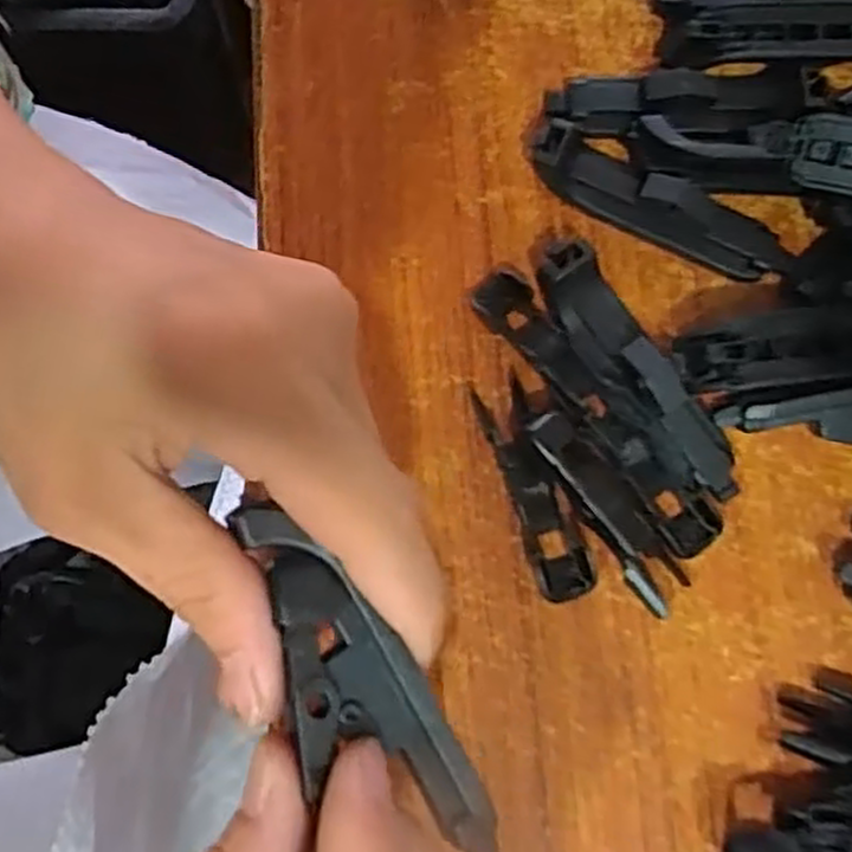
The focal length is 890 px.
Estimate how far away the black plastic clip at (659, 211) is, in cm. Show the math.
Opposite edges: (528, 146), (787, 271)
Real size ≈ 8.0 cm
Size in pixels = √((787 − 528)² + (271 − 146)²) = 288 px
Depth = focal length × real size / size in pixels = 890 × 8.0 / 288 = 24.7 cm
